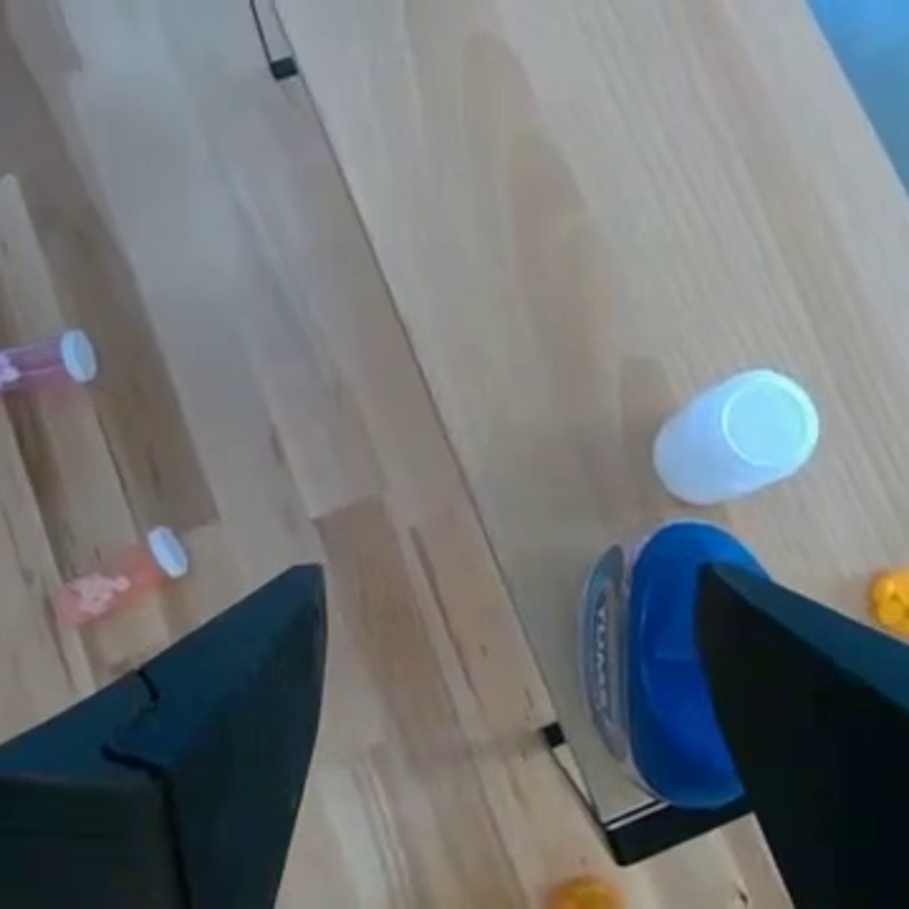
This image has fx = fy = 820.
In the end effector's own frame, reaching the blue bottle takes a move of 42 mm to the right, 58 mm down and 68 mm forward.
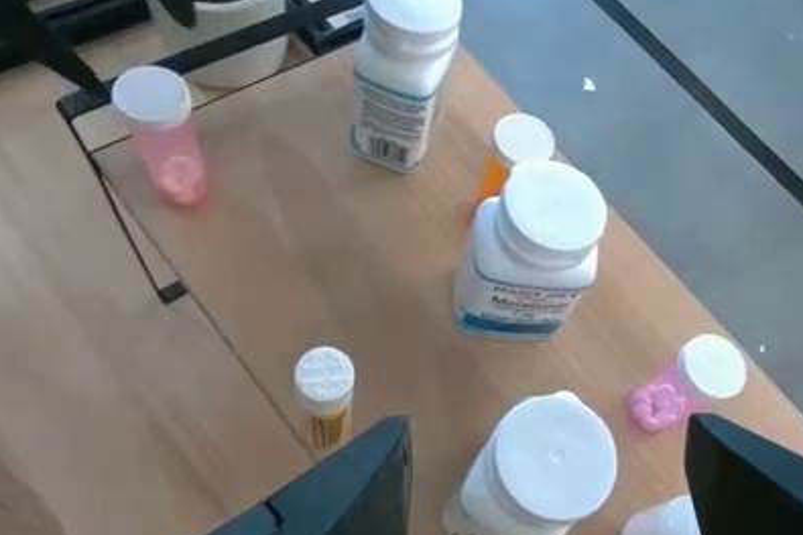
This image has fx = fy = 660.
In the end effector's own frame, reaching the pink vial seen at (159,135) takes a move of 147 mm to the left, 36 mm up and 177 mm forward.
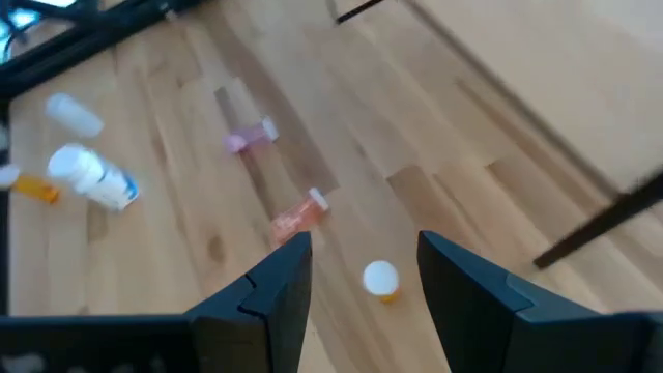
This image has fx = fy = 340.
In the end effector's own frame, reaching the white cap takes a move of 21 mm to the right, 99 mm down and 118 mm forward.
